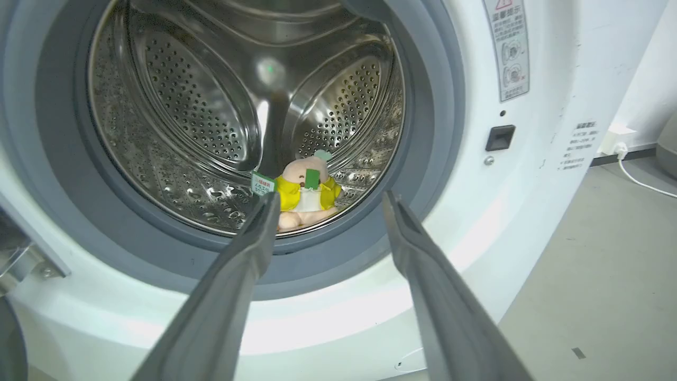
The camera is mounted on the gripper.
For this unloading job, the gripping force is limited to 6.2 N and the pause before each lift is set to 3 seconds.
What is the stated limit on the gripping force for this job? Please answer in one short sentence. The gripping force is limited to 6.2 N.
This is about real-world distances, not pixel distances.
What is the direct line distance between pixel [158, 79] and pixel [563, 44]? 61.2 cm
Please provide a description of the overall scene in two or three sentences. The photo looks into the open metal drum of a white front-loading washing machine, where a soft-looking figure dressed in yellow and white rests near the front. Two grey gripper fingers extend into view from the bottom edge. To the right of the machine, a pale floor and a white cable are visible.
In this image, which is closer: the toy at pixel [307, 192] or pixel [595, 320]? the toy at pixel [307, 192]
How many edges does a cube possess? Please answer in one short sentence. A cube possesses twelve edges.
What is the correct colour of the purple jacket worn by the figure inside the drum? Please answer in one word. Yellow
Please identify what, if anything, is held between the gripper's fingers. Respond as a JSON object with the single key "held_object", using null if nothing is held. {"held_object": null}
